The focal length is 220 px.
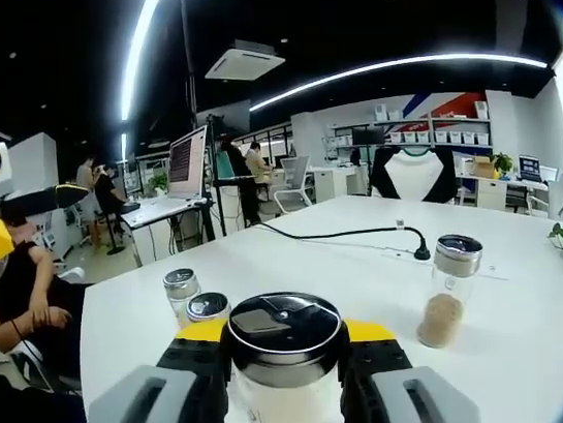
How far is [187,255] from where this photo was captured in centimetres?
53.3

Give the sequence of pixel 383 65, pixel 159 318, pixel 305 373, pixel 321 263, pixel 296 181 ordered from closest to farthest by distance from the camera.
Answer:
1. pixel 305 373
2. pixel 159 318
3. pixel 321 263
4. pixel 296 181
5. pixel 383 65

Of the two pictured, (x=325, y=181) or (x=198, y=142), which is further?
(x=325, y=181)

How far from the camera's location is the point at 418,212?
690 millimetres

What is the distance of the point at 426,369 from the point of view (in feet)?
0.142

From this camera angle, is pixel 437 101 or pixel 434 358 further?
pixel 437 101

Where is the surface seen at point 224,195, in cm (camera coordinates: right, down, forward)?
(-55.5, -15.5, 207.5)

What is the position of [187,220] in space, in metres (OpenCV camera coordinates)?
(-1.163, 0.105, 2.516)

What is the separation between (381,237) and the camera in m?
0.513

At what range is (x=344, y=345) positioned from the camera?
7.7cm

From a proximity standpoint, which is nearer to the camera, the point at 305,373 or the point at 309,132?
the point at 305,373

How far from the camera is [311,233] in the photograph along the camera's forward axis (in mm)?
612

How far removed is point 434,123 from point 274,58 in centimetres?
362.0

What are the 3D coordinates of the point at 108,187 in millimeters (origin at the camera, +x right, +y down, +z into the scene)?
(-2559, -394, 2468)

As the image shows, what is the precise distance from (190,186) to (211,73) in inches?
117.32

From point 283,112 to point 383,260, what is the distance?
6057mm

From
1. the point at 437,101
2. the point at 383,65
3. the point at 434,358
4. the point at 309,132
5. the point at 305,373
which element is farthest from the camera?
the point at 309,132

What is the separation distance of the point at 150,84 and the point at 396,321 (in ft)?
13.521

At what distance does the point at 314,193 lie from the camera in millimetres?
3836

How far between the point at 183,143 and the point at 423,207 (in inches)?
39.06

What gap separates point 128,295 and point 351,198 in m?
1.015

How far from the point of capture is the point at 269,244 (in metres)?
0.559

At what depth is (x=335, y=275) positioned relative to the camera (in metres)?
0.373
